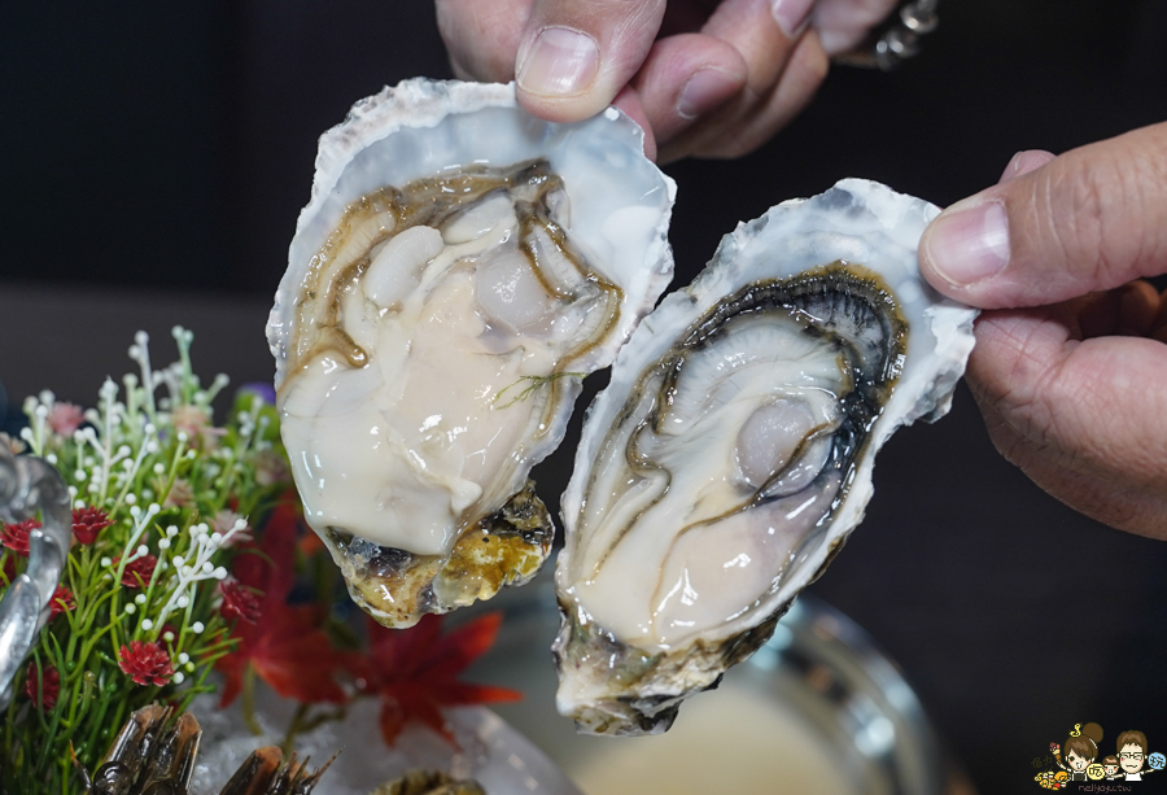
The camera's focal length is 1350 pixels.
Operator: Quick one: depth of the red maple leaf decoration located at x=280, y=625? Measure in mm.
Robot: ~268mm.
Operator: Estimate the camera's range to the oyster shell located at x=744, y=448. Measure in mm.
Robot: ~244mm.
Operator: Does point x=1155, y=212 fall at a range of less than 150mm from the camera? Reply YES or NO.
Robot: NO.
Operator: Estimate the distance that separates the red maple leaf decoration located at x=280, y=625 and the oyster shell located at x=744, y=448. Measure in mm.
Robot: ~99mm.
